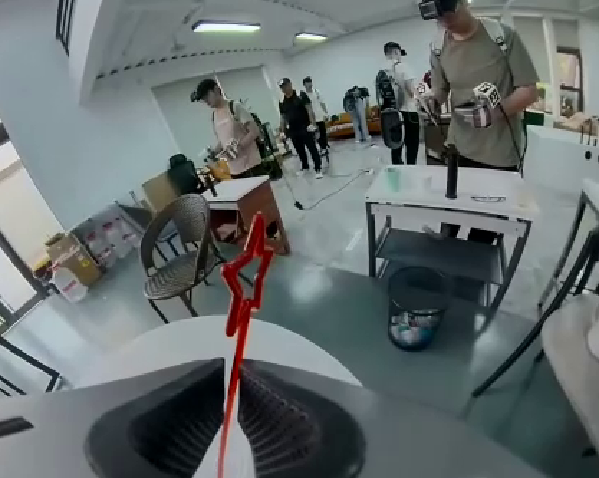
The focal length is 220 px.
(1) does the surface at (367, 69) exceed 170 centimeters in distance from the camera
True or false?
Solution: True.
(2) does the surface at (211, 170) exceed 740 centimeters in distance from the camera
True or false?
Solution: False.
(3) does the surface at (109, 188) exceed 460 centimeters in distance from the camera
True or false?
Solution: False.
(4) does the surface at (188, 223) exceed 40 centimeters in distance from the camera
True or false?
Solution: True.
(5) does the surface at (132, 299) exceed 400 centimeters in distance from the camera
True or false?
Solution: False.
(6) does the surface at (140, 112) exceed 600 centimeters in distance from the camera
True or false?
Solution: False.
